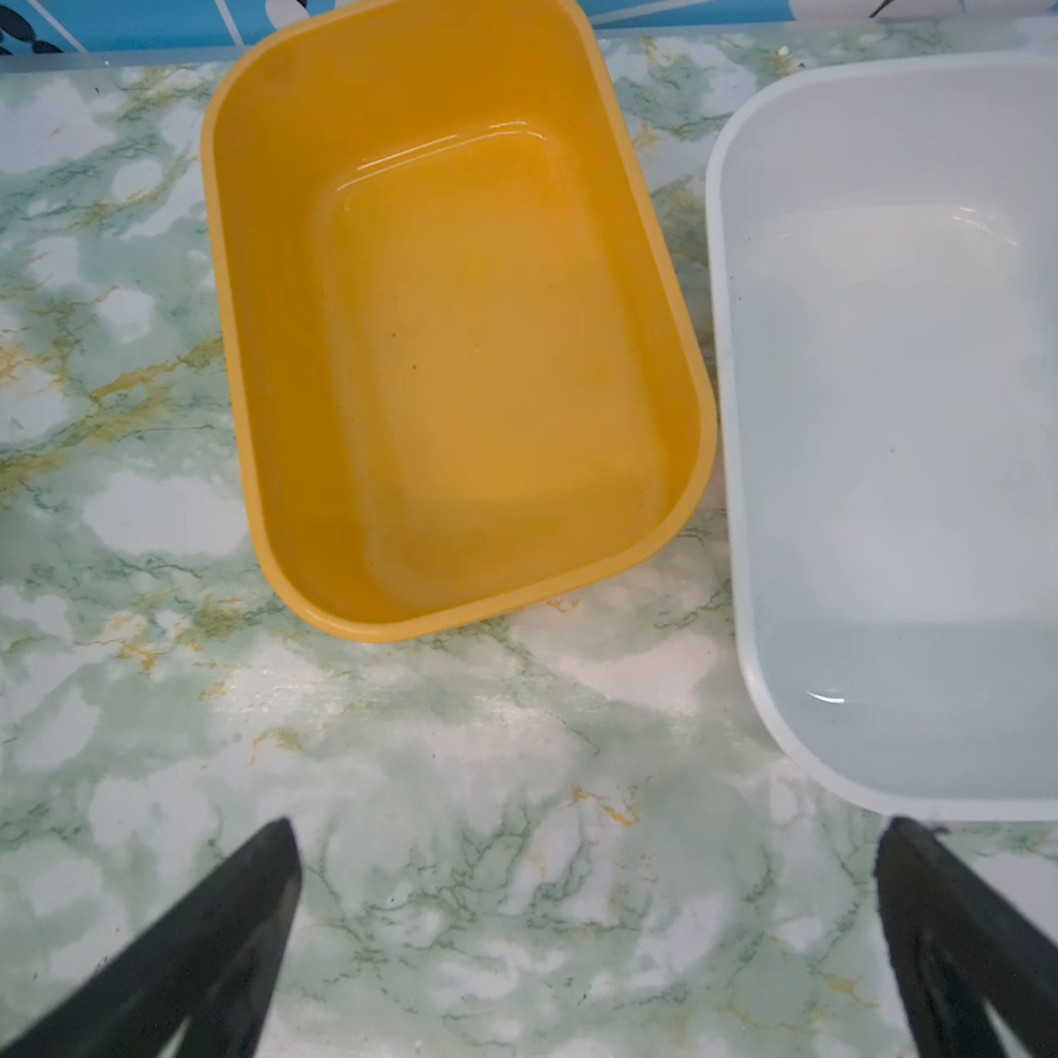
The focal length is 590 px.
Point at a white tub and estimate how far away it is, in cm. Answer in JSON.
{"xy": [1024, 622], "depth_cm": 23.8}
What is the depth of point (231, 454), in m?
0.274
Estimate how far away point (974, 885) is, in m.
0.076
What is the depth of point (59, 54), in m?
0.347
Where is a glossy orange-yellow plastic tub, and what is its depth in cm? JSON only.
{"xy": [477, 402], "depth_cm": 26.9}
